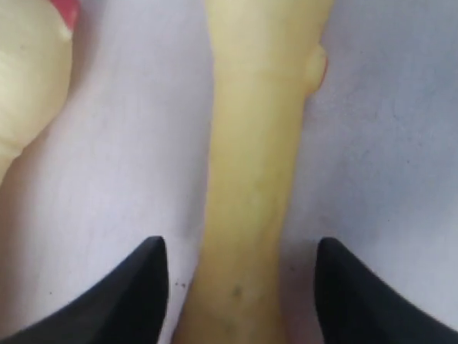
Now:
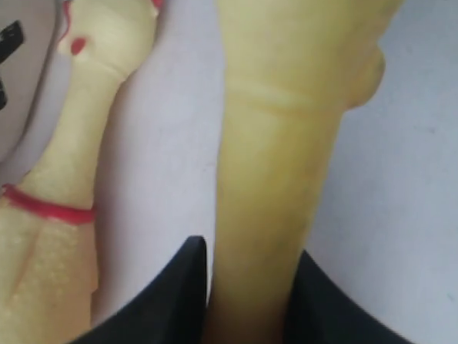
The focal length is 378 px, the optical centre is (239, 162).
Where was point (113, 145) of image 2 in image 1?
[12, 263]
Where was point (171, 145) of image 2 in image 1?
[109, 256]
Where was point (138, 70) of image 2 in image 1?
[49, 133]
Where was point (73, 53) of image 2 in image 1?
out of view
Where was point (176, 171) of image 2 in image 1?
hidden
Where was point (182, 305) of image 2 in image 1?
on the gripper
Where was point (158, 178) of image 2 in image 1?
hidden
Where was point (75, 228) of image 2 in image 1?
out of view
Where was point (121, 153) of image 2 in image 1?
[25, 277]
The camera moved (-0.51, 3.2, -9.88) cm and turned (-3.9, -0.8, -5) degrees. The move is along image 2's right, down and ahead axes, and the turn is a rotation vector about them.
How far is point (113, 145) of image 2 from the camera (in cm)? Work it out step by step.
Match in image 1: (12, 263)
Lens distortion: small
With the camera's turn undone = (12, 263) rotated by (3.9, 0.8, 5) degrees = (16, 216)
Disparity in x = 16 - 113 = -97 px
Pixels from centre = 16 - 239 = -223 px
Depth = (focal length * move right - pixels from centre * move ahead) / disparity = (378 * (-0.51) - (-223) * (-9.88)) / (-97) = (-192.78 - 2203.24) / (-97) = -2396.02 / (-97) = 24.7 cm
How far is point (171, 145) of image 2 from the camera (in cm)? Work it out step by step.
Match in image 1: (109, 256)
Lens distortion: small
With the camera's turn undone = (109, 256) rotated by (3.9, 0.8, 5) degrees = (110, 218)
Disparity in y = 218 - 145 = 73 px
Pixels from centre = 218 - 162 = 56 px
Depth = (focal length * move down - pixels from centre * move ahead) / disparity = (378 * 3.2 - 56 * (-9.88)) / 73 = (1209.6 - (-553.28)) / 73 = 1762.88 / 73 = 24.1 cm
